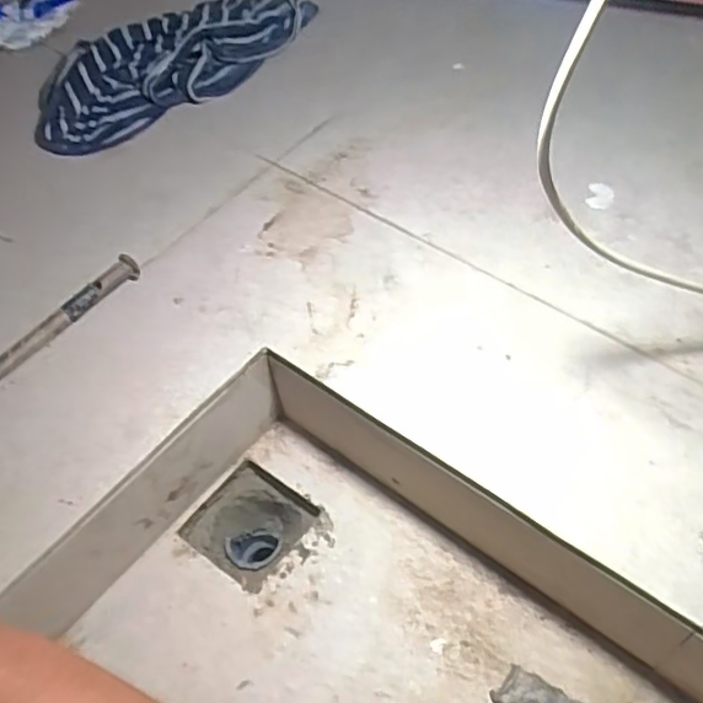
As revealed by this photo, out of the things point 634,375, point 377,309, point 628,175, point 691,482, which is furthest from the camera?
point 628,175

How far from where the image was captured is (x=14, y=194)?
0.82 metres

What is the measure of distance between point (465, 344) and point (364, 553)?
219mm

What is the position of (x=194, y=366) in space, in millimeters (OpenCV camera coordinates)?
(-143, 15, 652)

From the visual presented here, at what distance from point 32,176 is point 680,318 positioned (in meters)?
0.72

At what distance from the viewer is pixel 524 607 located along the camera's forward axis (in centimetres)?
60.7

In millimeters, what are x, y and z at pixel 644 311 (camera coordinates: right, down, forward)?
(278, -38, 643)

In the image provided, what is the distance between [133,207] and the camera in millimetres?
795

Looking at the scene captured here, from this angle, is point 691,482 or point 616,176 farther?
point 616,176

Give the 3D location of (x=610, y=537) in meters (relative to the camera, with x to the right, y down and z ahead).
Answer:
(0.197, 0.142, 0.510)

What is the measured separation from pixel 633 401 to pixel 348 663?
1.105 feet

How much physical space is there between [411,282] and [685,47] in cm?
57.5

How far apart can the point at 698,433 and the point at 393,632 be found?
315 mm

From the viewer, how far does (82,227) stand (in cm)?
78.3

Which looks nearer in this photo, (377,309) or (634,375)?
(634,375)

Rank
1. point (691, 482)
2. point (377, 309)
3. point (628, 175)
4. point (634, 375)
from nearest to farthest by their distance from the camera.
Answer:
point (691, 482)
point (634, 375)
point (377, 309)
point (628, 175)

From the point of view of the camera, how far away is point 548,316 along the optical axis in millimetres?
648

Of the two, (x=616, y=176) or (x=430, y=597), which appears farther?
(x=616, y=176)

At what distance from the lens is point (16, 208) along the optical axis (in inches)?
31.73

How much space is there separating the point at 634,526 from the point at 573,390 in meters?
0.13

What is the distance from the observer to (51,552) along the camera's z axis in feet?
1.86

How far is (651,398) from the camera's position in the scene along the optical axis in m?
0.59

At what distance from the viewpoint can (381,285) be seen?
691 millimetres
